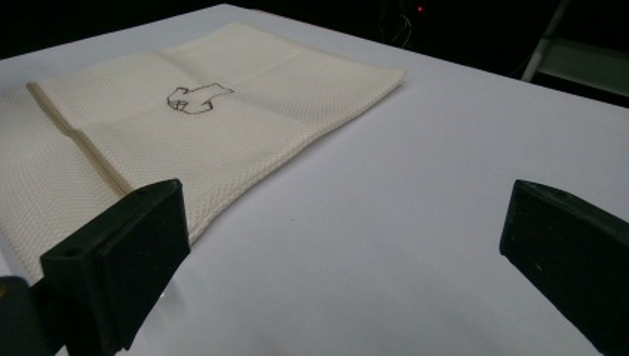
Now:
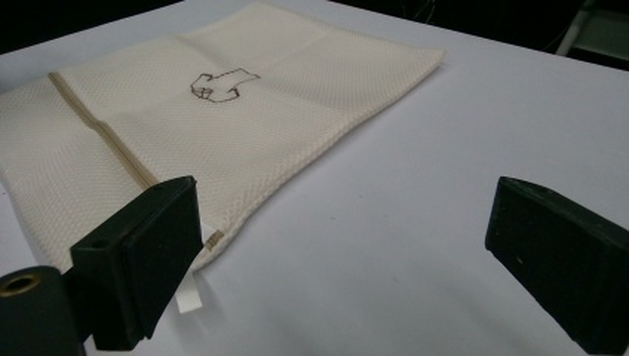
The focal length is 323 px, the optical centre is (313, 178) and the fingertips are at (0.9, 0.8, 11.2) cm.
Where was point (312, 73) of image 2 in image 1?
[283, 88]
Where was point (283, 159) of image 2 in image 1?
[249, 166]
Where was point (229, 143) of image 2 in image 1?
[200, 151]
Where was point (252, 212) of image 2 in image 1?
[218, 214]
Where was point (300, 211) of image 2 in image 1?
[263, 213]
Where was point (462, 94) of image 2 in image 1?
[420, 109]
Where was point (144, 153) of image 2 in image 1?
[118, 159]
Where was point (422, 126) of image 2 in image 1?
[381, 138]
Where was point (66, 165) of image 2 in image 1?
[39, 170]
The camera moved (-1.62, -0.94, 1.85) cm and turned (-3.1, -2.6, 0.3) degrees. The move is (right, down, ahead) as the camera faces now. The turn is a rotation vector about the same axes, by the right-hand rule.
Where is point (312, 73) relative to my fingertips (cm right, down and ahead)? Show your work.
Match in image 1: (283, 88)
Lens distortion: small
Without the rotation = (283, 88) rotated by (3.1, 2.6, -0.3) degrees = (297, 69)
Disparity in x = 297 - 312 = -15 px
Pixels from centre = 297 - 313 = -16 px
Depth = (focal length · move right - pixels from centre · move ahead) / disparity = (323 · (-1.62) - (-16) · 1.85) / (-15) = (-523.26 - (-29.6)) / (-15) = -493.66 / (-15) = 32.9 cm
Right of the camera = (x - centre x) · depth / focal length = (312 - 313) · 32.9 / 323 = -0.1 cm
Down from the camera = (y - centre y) · depth / focal length = (73 - 178) · 32.9 / 323 = -10.7 cm
Offset = (right, down, depth) - fingertips = (-0.1, -10.7, 32.9) - (0.9, 0.8, 11.2) = (-1.0, -11.5, 21.7) cm
Is that point where the fingertips would close? no
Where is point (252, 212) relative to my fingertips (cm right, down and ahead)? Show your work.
Match in image 1: (218, 214)
Lens distortion: small
Without the rotation = (218, 214) rotated by (3.1, 2.6, -0.3) degrees = (234, 197)
Disparity in x = 234 - 252 = -18 px
Pixels from centre = 234 - 313 = -79 px
Depth = (focal length · move right - pixels from centre · move ahead) / disparity = (323 · (-1.62) - (-79) · 1.85) / (-18) = (-523.26 - (-146.15)) / (-18) = -377.11 / (-18) = 21.0 cm
Right of the camera = (x - centre x) · depth / focal length = (252 - 313) · 21.0 / 323 = -4.0 cm
Down from the camera = (y - centre y) · depth / focal length = (212 - 178) · 21.0 / 323 = 2.2 cm
Offset = (right, down, depth) - fingertips = (-4.0, 2.2, 21.0) - (0.9, 0.8, 11.2) = (-4.9, 1.4, 9.8) cm
Is that point where the fingertips would close? no
